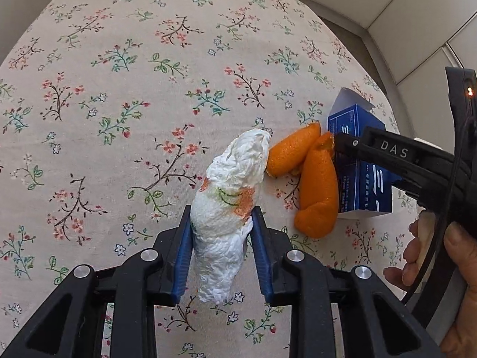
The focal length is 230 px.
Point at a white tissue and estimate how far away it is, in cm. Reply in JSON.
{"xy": [227, 197], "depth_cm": 10.4}
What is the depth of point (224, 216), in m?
0.102
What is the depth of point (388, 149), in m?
0.124
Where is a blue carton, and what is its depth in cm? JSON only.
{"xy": [363, 183], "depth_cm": 17.2}
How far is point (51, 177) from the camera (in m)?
0.152
